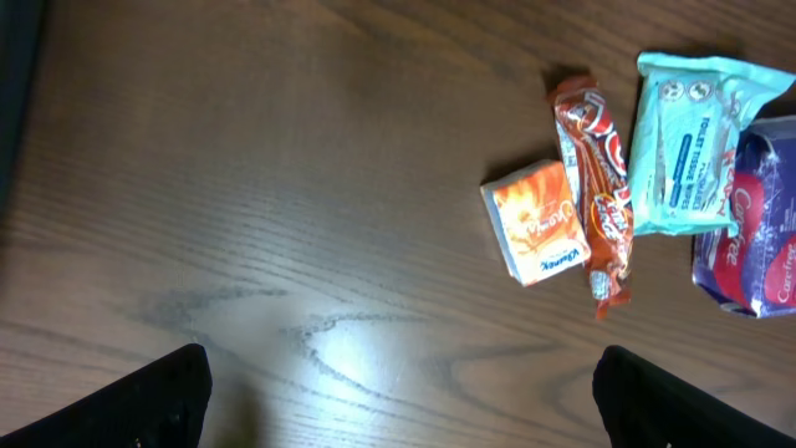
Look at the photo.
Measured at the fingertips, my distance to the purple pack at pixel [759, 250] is 11 inches.
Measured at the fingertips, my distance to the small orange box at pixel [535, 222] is 8 inches.
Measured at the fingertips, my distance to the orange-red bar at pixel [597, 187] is 9 inches.
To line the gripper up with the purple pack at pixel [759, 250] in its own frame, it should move 9 inches to the right and 2 inches down.
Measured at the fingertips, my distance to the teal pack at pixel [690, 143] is 10 inches.
